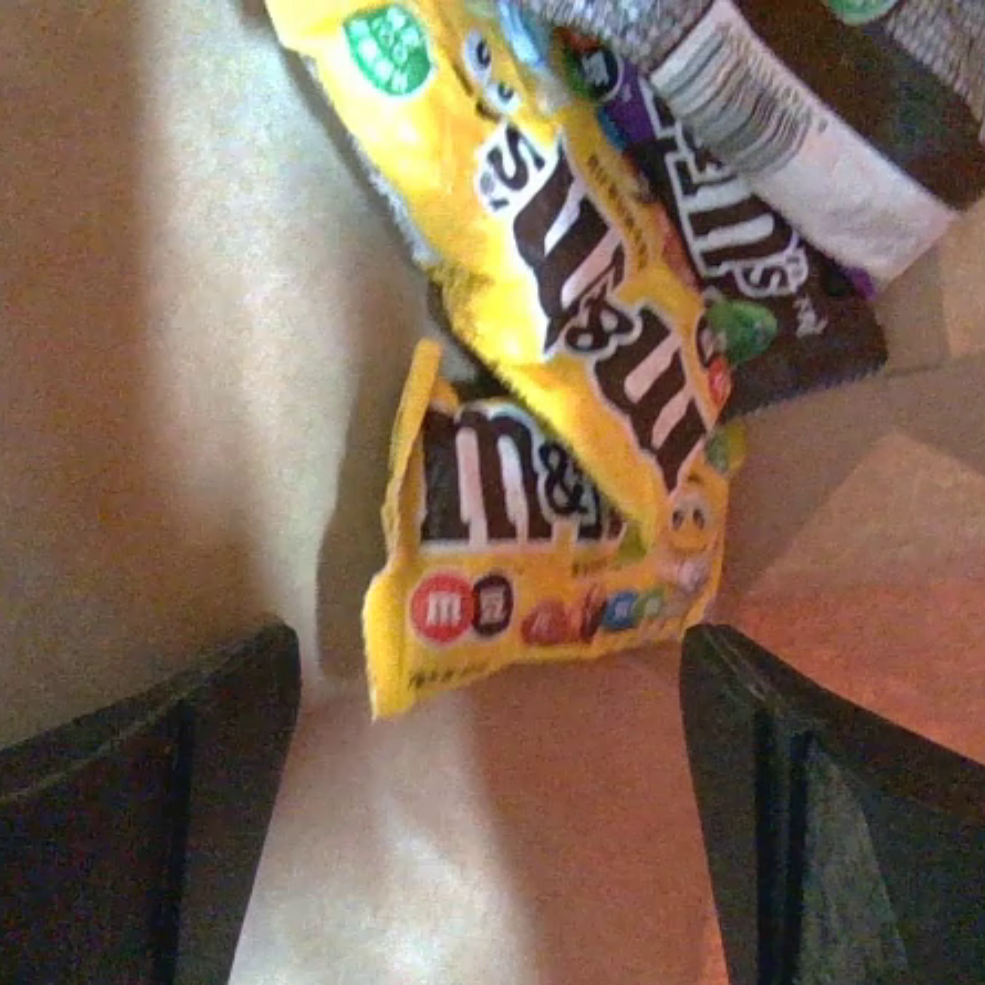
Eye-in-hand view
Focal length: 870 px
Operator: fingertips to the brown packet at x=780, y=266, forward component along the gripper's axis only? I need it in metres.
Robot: 0.080 metres
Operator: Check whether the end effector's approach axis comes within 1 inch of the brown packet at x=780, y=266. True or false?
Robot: false
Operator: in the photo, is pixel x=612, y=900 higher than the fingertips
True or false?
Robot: false
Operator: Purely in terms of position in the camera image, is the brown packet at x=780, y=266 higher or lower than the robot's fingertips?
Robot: higher
